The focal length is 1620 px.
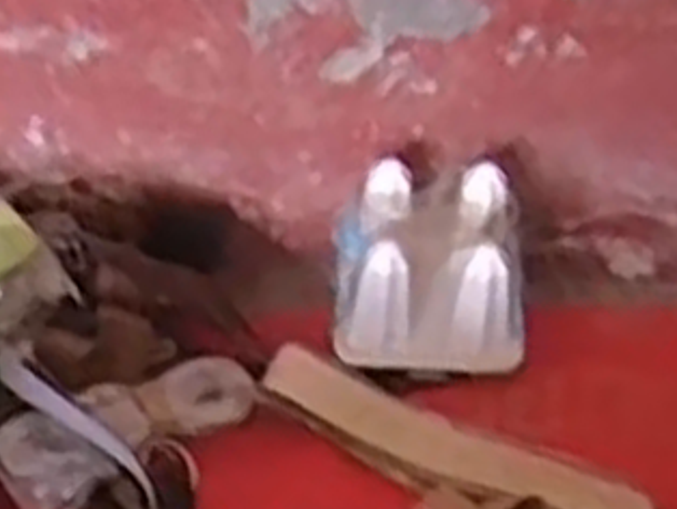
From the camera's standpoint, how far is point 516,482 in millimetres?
1034

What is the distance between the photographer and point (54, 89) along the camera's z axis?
3.565 feet

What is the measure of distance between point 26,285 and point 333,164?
23.6cm

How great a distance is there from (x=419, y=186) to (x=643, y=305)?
0.681 feet

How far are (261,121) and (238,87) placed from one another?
32 mm

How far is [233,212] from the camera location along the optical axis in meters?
1.156

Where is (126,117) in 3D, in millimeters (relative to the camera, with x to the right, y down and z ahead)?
(-145, -94, 1104)

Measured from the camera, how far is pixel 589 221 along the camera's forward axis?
1159 millimetres

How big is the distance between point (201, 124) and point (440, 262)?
187mm

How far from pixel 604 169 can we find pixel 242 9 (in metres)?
0.275

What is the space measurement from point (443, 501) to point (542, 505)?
0.074 meters

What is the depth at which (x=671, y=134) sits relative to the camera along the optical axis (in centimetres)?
110.7

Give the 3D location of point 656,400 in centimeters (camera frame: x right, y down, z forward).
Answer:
(21.3, 9.8, 110.9)

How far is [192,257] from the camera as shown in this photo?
1174mm

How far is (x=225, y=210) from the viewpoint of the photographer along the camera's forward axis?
1152mm

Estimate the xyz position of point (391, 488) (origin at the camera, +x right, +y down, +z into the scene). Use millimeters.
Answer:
(34, 150, 1042)

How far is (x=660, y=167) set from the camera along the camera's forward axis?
1.125 metres

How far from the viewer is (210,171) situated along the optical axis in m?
1.133
